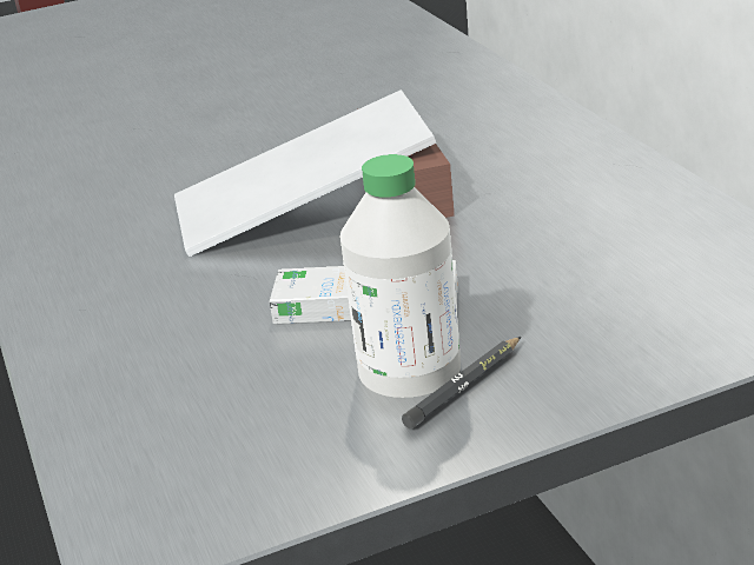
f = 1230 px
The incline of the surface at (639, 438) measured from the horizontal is 90°.
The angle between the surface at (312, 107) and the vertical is 90°.
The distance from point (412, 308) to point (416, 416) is 6.3 centimeters.
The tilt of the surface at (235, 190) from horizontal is 15°.
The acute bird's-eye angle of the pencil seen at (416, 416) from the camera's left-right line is 47°.
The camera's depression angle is 30°.
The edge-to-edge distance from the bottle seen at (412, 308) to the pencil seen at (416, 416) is 0.4 centimeters.
